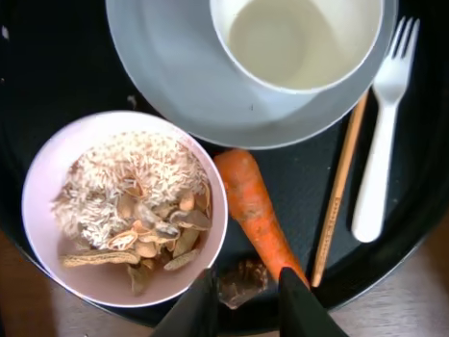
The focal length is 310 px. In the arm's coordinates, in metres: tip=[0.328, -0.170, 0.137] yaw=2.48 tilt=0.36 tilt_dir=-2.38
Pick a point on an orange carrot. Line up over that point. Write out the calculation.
Orange carrot: at (260, 214)
Going straight down, the gripper lands at: (239, 206)
Gap right in the picture: about 0.014 m
Gap up in the picture: about -0.005 m
Picture right, in the arm's axes = (cos(yaw), sin(yaw)) = (cos(2.48), sin(2.48)) = (-0.789, 0.614)
Picture up, in the arm's axes = (-sin(yaw), cos(yaw)) = (-0.614, -0.789)
Move = gap right * picture right + gap up * picture up = 0.014 * (-0.789, 0.614) + (-0.005) * (-0.614, -0.789) = (-0.008, 0.013) m
New position = tip + move = (0.328, -0.170) + (-0.008, 0.013) = (0.320, -0.157) m
Length of the move = sqrt((-0.008)^2 + 0.013^2) = 0.015 m
Lined up already (within 0.02 m)? 0.015 < 0.02, so yes
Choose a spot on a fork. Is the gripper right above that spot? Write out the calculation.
Fork: at (380, 144)
Going straight down, the gripper lands at: (239, 206)
Gap right in the picture: about 0.103 m
Gap up in the picture: about 0.042 m
Picture right, in the arm's axes = (cos(yaw), sin(yaw)) = (cos(2.48), sin(2.48)) = (-0.789, 0.614)
Picture up, in the arm's axes = (-sin(yaw), cos(yaw)) = (-0.614, -0.789)
Move = gap right * picture right + gap up * picture up = 0.103 * (-0.789, 0.614) + 0.042 * (-0.614, -0.789) = (-0.107, 0.030) m
New position = tip + move = (0.328, -0.170) + (-0.107, 0.030) = (0.221, -0.140) m
Length of the move = sqrt((-0.107)^2 + 0.030^2) = 0.111 m
Lined up (within 0.02 m)? 0.111 >= 0.02, so no
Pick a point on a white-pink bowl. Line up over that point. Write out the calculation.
White-pink bowl: at (125, 208)
Going straight down, the gripper lands at: (239, 206)
Gap right in the picture: about -0.074 m
Gap up in the picture: about -0.001 m
Picture right, in the arm's axes = (cos(yaw), sin(yaw)) = (cos(2.48), sin(2.48)) = (-0.789, 0.614)
Picture up, in the arm's axes = (-sin(yaw), cos(yaw)) = (-0.614, -0.789)
Move = gap right * picture right + gap up * picture up = -0.074 * (-0.789, 0.614) + (-0.001) * (-0.614, -0.789) = (0.059, -0.045) m
New position = tip + move = (0.328, -0.170) + (0.059, -0.045) = (0.387, -0.215) m
Length of the move = sqrt(0.059^2 + (-0.045)^2) = 0.074 m
Lined up already (within 0.02 m)? 0.074 >= 0.02, so no
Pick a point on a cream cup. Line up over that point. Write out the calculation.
Cream cup: at (293, 43)
Going straight down, the gripper lands at: (239, 206)
Gap right in the picture: about 0.038 m
Gap up in the picture: about 0.114 m
Picture right, in the arm's axes = (cos(yaw), sin(yaw)) = (cos(2.48), sin(2.48)) = (-0.789, 0.614)
Picture up, in the arm's axes = (-sin(yaw), cos(yaw)) = (-0.614, -0.789)
Move = gap right * picture right + gap up * picture up = 0.038 * (-0.789, 0.614) + 0.114 * (-0.614, -0.789) = (-0.100, -0.067) m
New position = tip + move = (0.328, -0.170) + (-0.100, -0.067) = (0.228, -0.237) m
Length of the move = sqrt((-0.100)^2 + (-0.067)^2) = 0.120 m
Lined up already (within 0.02 m)? 0.120 >= 0.02, so no
